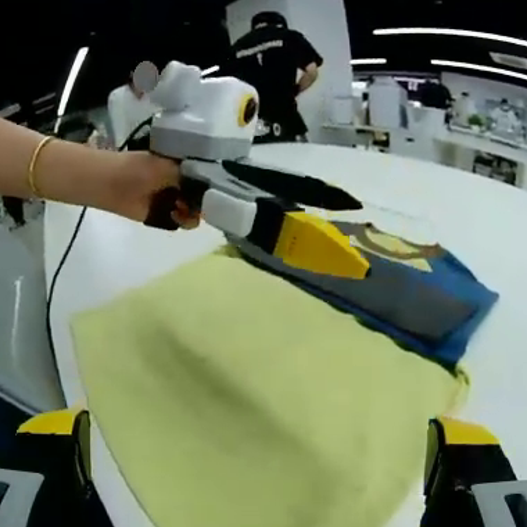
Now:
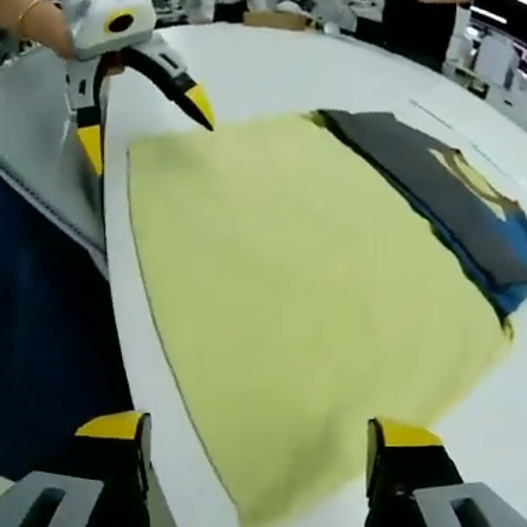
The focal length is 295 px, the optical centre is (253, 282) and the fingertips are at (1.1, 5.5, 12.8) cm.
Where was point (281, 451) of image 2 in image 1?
out of view
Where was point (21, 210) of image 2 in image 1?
out of view
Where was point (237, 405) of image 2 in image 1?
out of view
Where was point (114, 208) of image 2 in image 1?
[71, 390]
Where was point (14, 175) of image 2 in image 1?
out of view
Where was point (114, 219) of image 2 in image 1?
[73, 401]
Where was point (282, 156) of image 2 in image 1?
[203, 302]
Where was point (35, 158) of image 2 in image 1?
out of view
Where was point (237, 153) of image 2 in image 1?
[164, 306]
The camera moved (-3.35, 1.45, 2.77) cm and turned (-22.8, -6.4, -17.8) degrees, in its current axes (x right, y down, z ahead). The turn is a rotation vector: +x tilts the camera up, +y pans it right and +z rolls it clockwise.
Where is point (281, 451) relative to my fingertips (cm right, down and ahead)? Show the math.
Match in image 1: out of view, so can't triangulate
Depth by eye ≈ 13.3 cm
Right of the camera ≈ 1.4 cm
Down from the camera ≈ 8.7 cm
From the fingertips = (right, down, depth) − fingertips = (1.4, 8.7, 13.3) − (1.1, 5.5, 12.8) = (0.3, 3.2, 0.5) cm
If I closed now, would that point be between the fingertips? no
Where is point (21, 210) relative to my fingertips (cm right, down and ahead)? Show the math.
Match in image 1: out of view, so can't triangulate
Depth by eye ≈ 16.0 cm
Right of the camera ≈ -16.9 cm
Down from the camera ≈ -5.3 cm
From the fingertips = (right, down, depth) − fingertips = (-16.9, -5.3, 16.0) − (1.1, 5.5, 12.8) = (-18.0, -10.8, 3.2) cm
If I closed now, would that point be between the fingertips? no
